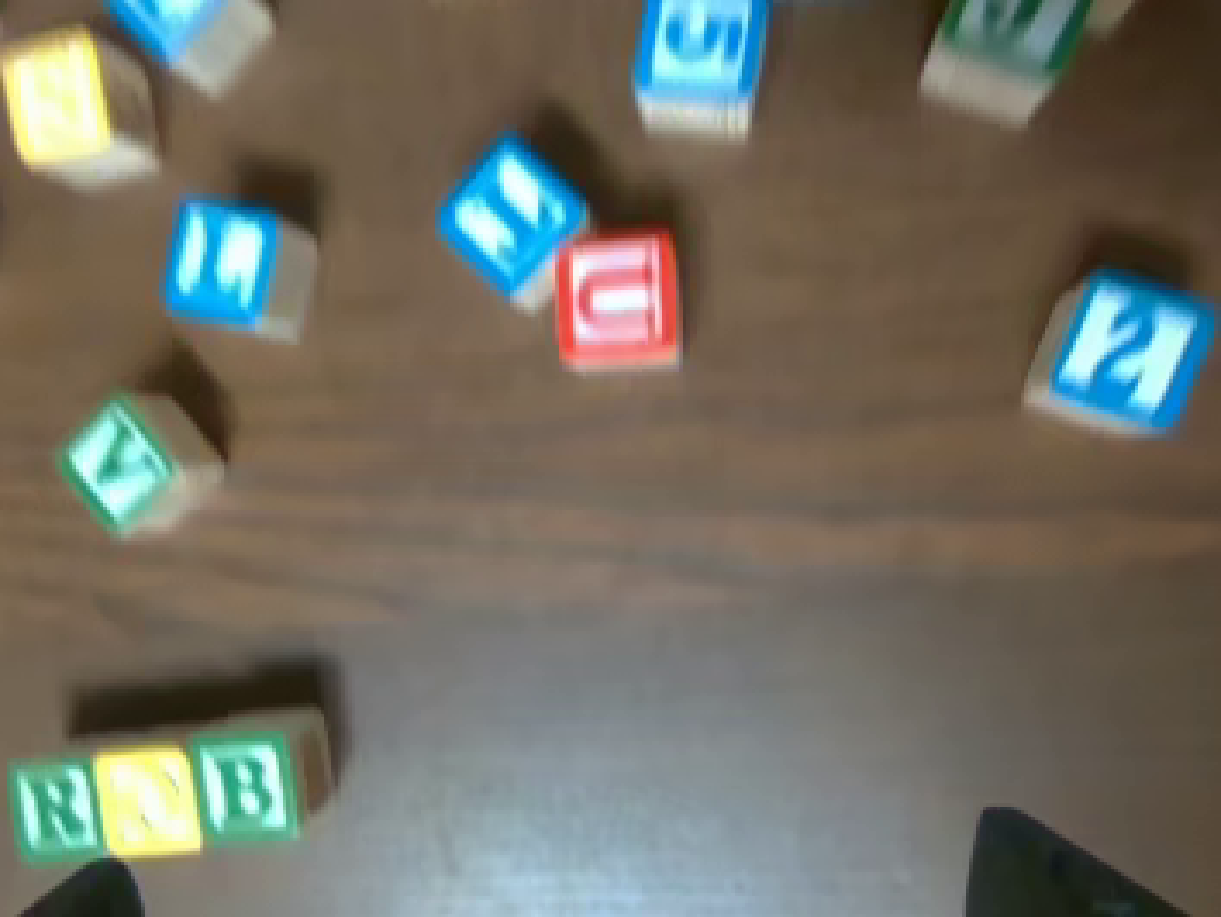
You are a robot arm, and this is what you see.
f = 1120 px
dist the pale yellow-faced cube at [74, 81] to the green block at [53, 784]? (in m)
around 0.203m

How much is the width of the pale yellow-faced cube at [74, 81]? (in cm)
around 4.0cm

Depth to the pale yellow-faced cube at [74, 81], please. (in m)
around 0.316m

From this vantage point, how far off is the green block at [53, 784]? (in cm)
around 32.8cm

